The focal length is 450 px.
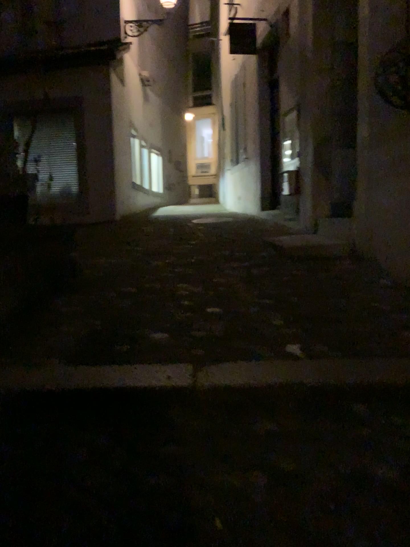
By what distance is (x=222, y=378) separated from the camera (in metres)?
2.11

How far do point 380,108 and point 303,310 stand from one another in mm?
1882

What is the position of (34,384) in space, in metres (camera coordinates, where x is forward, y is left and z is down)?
(2.05, 0.77, 0.53)

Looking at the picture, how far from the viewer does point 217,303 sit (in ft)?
10.2

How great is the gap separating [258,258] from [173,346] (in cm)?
204

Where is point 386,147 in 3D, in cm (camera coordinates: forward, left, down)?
(362, -145, -96)

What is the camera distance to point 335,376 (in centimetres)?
214

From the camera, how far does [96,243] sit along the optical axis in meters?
4.85

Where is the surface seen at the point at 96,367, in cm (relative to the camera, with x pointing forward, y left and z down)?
(220, 52, 48)

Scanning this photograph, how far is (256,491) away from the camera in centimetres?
152

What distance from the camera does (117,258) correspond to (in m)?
4.26

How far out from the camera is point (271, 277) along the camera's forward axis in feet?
12.1

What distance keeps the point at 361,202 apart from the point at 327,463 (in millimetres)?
2979

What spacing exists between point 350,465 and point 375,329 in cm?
121

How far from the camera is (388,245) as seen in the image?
11.9 ft

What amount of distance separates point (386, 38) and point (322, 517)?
358 cm

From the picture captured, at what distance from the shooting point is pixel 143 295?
3.28 metres
